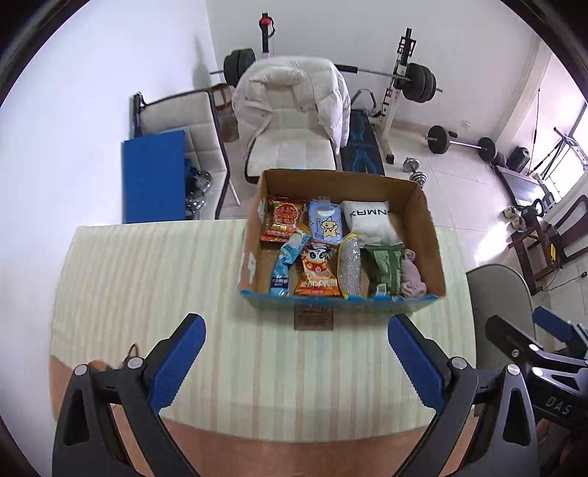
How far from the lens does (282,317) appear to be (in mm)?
405

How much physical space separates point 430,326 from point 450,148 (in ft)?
7.520

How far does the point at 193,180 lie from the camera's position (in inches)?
35.89

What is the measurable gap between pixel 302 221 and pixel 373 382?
346 millimetres

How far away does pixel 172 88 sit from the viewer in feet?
2.972

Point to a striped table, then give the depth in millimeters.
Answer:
[165,279], 437 millimeters

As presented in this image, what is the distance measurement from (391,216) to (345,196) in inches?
5.04

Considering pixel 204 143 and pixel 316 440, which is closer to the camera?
pixel 316 440

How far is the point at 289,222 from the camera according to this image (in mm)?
444

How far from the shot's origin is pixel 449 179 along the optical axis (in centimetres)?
155.3

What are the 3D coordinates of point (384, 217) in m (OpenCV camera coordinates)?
(0.176, -0.064, 0.420)

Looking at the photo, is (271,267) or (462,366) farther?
(271,267)

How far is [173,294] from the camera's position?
1.384ft

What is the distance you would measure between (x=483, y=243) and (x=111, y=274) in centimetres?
208.7

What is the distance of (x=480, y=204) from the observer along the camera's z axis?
1.444m

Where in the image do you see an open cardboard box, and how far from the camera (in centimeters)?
(428, 235), 37.1 centimeters

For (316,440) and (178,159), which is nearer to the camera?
(316,440)

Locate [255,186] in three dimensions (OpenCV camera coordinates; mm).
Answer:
(-270, -413, 1432)

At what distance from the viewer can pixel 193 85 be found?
112.3 cm
